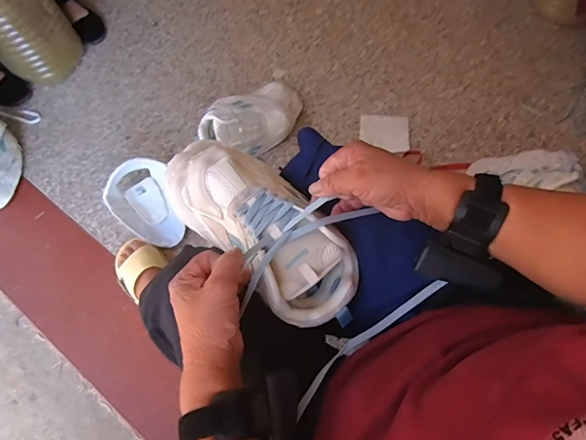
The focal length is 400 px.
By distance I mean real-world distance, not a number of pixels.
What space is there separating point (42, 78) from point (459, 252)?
1167mm

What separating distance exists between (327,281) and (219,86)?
78.6 centimetres

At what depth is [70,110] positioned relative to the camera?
107.5 centimetres

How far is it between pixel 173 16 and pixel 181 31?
6.6cm

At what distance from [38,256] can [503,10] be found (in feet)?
4.48

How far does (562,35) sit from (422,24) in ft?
1.16

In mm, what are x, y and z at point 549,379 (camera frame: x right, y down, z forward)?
(146, 91, 229)

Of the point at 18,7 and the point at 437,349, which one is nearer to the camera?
the point at 437,349

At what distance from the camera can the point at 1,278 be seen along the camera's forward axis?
906mm

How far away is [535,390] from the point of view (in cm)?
23.1

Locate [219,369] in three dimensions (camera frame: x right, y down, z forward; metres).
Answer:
(-0.058, 0.118, 0.318)

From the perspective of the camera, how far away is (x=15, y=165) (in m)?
0.98

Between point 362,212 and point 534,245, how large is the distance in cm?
15.5

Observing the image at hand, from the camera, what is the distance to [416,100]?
3.365ft

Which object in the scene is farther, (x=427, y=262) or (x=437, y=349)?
(x=427, y=262)

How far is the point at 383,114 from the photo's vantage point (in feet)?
3.39

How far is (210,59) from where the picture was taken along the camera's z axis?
1105 mm

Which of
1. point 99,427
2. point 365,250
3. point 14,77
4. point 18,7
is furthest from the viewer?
point 14,77

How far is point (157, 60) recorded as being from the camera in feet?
3.76

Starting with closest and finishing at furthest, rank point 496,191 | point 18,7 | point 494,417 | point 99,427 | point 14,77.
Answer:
point 494,417 → point 496,191 → point 99,427 → point 18,7 → point 14,77

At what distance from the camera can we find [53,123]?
105.5 cm

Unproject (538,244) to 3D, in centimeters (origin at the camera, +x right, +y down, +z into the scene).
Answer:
(19.2, 1.9, 31.4)
